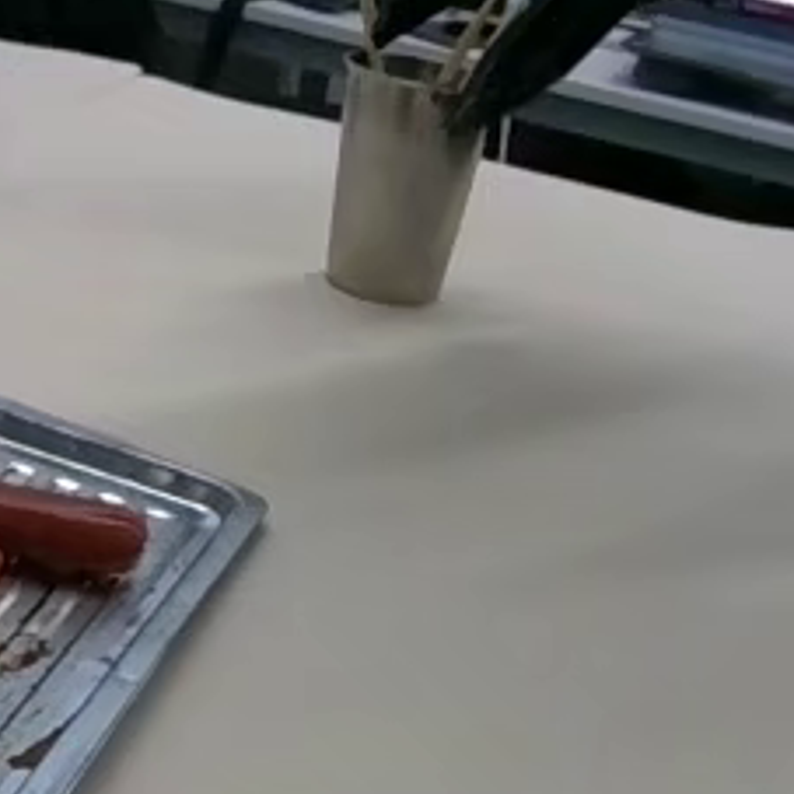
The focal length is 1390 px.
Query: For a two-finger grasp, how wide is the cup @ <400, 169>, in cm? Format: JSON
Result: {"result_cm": 5.1}
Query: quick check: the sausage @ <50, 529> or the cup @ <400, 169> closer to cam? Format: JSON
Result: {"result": "sausage"}
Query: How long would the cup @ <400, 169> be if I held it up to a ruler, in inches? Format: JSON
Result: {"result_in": 3.5}
